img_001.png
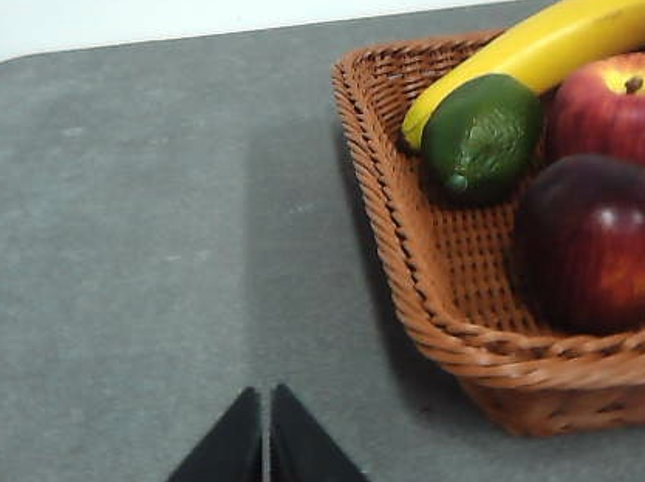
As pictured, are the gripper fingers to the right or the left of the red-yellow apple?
left
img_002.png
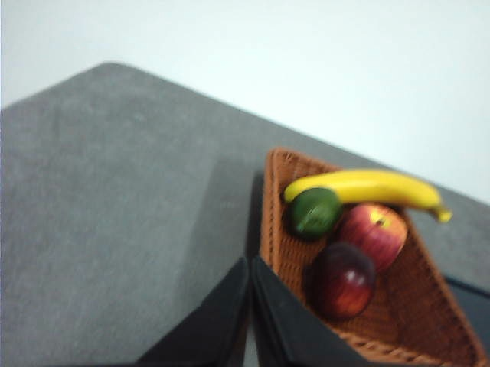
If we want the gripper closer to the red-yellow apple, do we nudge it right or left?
right
